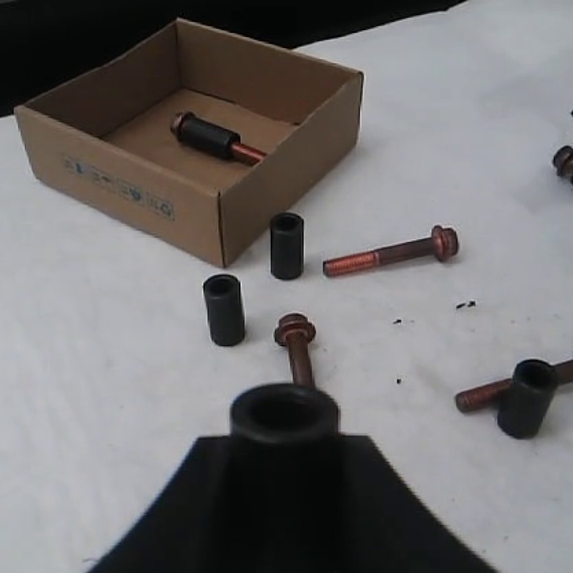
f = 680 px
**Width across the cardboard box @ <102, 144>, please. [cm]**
17.3 cm

